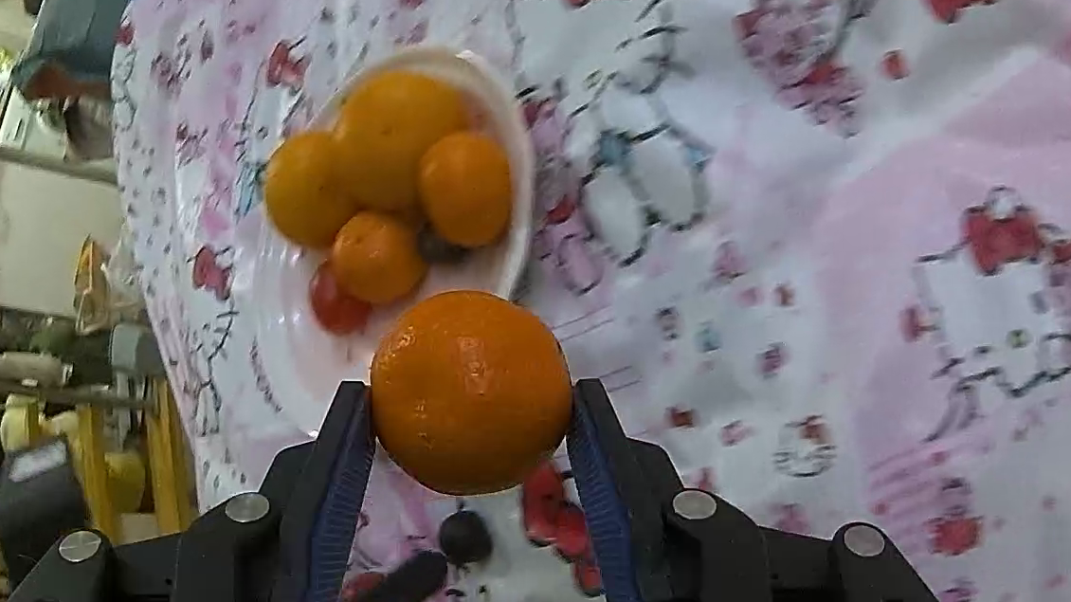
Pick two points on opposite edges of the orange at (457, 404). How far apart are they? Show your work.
True size ≈ 4.1 cm
Edges: (403, 467), (534, 317)
Size in pixels = √((534 − 403)² + (467 − 317)²) = 199 px
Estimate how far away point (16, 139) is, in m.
2.051
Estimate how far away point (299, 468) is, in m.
0.089
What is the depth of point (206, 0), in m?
0.501
